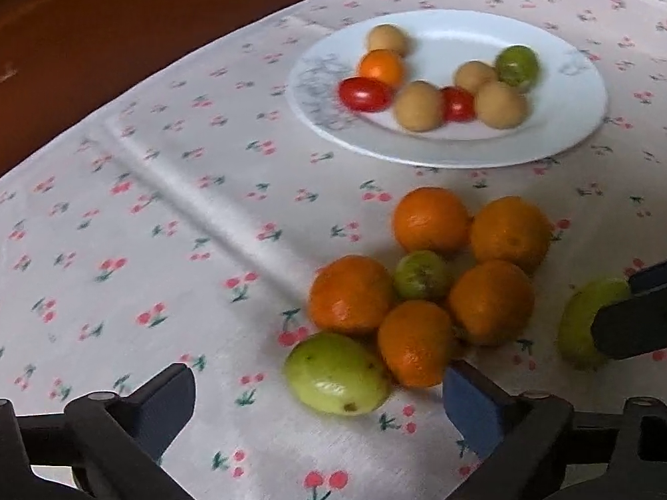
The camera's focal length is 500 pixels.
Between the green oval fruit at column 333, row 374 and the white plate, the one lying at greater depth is the white plate.
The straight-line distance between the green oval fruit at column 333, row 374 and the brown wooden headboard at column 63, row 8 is 31 cm.
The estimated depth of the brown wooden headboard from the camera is 29 cm.
